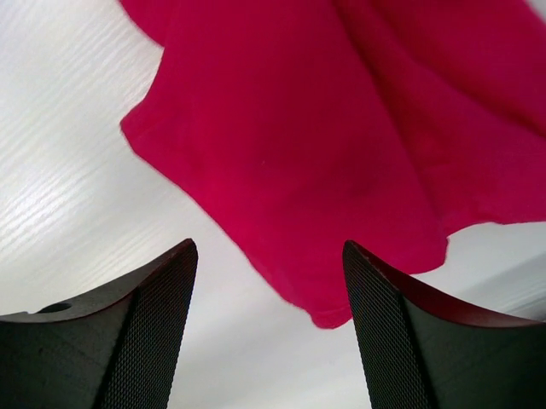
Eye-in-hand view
Point 339,313 is how far from the camera, in metres? Roughly is fine. Roughly 0.24 m
Compute the depth of point 386,167 in camera coordinates. Answer in metres. Roughly is fine. Roughly 0.19 m
What's the camera depth reading for point 442,325, in metres? Roughly is fine. Roughly 0.06 m
What is the Euclidean distance between point 339,313 and point 526,145, in metres? Roughly is fine. Roughly 0.15 m
Report the point-to-point distance between point 31,53 and point 386,167. Answer in metres. Roughly is fine. Roughly 0.21 m
Depth to point 528,272, please. Answer in metres. Roughly is fine. Roughly 0.24 m
